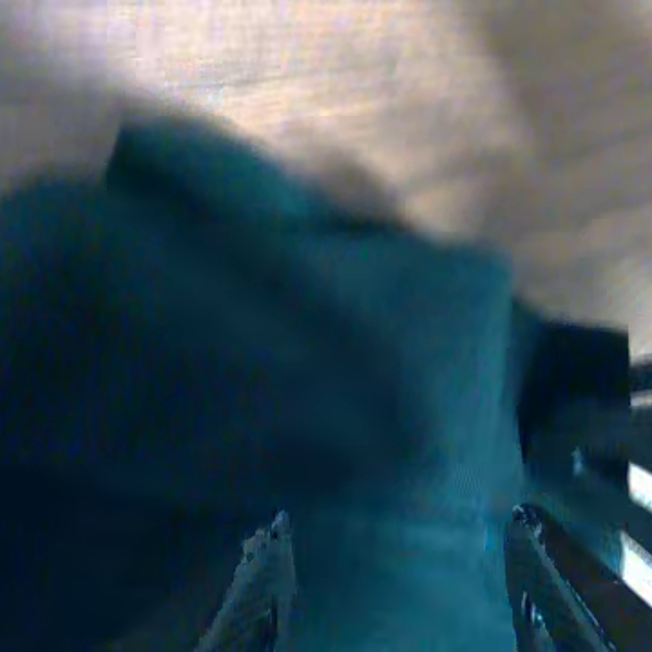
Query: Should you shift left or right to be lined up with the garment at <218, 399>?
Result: Easy: left.
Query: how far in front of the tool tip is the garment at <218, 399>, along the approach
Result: 51 mm from the fingertips.
